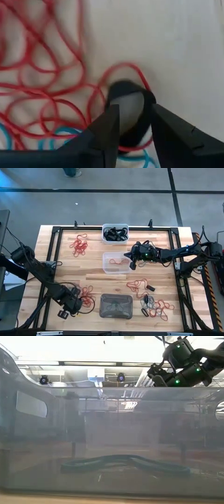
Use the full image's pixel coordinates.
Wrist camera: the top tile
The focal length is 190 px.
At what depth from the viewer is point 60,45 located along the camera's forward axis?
12.1cm

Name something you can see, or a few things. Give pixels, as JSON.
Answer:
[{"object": "black band", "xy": [130, 100]}]

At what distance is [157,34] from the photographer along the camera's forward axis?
0.127m

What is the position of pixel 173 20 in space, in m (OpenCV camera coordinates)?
(0.043, -0.045, 0.126)

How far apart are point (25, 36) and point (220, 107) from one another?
154mm

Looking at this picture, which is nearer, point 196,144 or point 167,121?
point 196,144

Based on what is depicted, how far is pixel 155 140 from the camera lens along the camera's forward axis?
0.094m

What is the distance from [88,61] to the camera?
4.93 inches

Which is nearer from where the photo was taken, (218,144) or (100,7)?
(218,144)

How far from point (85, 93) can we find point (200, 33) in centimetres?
9.3

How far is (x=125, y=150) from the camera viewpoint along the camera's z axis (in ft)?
0.461

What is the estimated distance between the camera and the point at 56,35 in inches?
4.68

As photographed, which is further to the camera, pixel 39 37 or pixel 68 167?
pixel 39 37

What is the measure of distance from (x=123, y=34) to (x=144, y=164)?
104mm

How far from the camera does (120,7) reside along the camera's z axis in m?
0.120

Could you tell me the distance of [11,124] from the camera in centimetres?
12.8

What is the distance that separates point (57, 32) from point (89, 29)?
0.065 feet

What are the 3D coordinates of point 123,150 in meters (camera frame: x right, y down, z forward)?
(0.009, 0.050, 0.140)
